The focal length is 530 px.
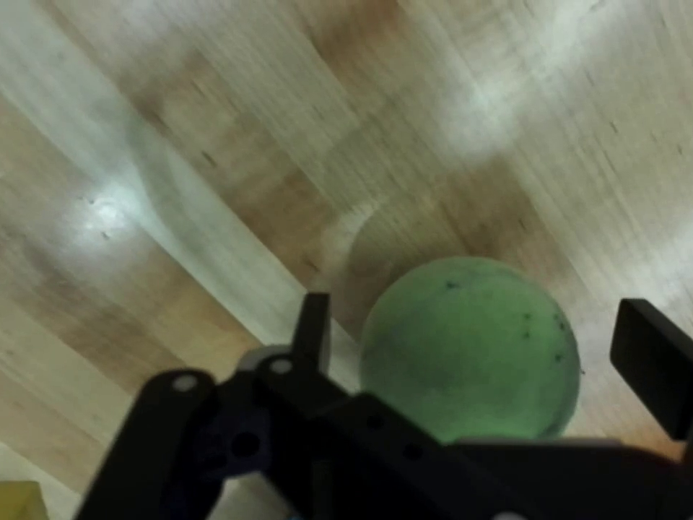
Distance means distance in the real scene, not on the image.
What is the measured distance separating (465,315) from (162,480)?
8.3 cm

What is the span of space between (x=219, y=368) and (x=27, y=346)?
6.8 cm

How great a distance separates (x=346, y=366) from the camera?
0.664ft

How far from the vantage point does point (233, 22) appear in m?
0.154

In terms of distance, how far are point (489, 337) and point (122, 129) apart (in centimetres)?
12.5

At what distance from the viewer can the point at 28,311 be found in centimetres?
19.2

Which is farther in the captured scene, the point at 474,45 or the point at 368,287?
the point at 368,287

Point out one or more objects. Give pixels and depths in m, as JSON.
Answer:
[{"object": "wooden table", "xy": [204, 216], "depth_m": 0.178}, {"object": "green ball", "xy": [472, 354], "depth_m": 0.134}]

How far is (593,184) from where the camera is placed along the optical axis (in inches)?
6.82

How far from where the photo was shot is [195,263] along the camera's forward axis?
0.185 meters

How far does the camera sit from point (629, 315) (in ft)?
0.482

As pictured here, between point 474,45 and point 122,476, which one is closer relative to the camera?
point 122,476

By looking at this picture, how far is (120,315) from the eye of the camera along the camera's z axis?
19.3cm

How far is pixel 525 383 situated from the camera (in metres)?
0.134

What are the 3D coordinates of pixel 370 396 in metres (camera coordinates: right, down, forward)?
(0.004, 0.025, 0.096)

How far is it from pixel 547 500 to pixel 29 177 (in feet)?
0.562

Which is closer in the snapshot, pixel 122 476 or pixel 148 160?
pixel 122 476

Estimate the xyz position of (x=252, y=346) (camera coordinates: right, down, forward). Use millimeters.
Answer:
(-35, 32, 198)
